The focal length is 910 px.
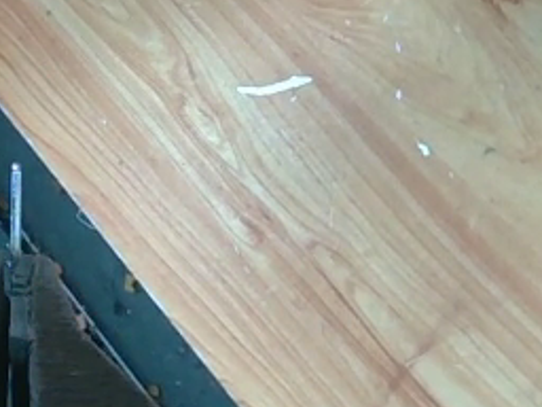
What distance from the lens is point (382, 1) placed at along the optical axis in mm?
425

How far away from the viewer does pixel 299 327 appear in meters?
0.42

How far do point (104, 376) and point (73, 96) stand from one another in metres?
0.38

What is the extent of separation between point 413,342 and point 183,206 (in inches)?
4.64

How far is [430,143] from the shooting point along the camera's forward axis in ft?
1.36

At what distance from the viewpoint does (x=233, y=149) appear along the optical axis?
1.428ft

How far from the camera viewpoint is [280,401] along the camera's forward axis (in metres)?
0.42

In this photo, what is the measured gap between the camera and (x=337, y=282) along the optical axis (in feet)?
1.38

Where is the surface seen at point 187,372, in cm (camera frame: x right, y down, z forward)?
(-4.1, 8.1, 44.6)

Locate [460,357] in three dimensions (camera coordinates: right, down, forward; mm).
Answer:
(75, 63, 408)

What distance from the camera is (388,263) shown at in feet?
1.37

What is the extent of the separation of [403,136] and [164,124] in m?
0.11

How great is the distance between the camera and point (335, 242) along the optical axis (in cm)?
42.2

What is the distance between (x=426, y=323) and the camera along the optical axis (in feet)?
1.35

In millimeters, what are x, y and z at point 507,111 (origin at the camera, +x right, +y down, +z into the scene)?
(95, -39, 410)

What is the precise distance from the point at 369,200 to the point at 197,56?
0.346 feet

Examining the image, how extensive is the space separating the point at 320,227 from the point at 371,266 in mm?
27

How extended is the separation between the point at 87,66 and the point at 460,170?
7.20 inches
